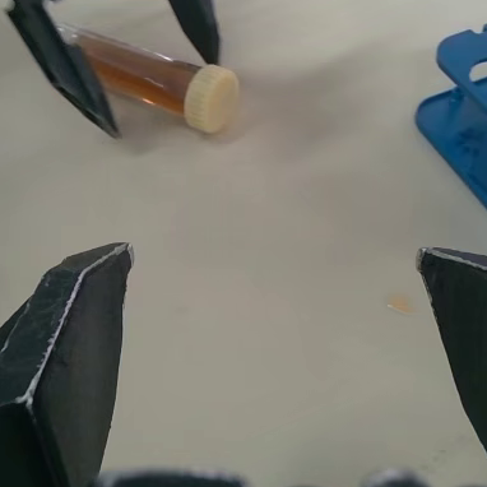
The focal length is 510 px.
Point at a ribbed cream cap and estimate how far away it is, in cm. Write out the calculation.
Position in the image: (212, 97)
Endpoints: (202, 130), (222, 68)
Apparent span = √((222 - 202)² + (130 - 68)²) = 65 px
True span ≈ 3.3 cm
Distance = focal length · true span / apparent span = 510 · 3.3 / 65 = 25.9 cm
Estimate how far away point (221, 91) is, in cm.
25.9
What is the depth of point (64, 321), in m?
0.067
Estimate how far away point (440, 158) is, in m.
0.263
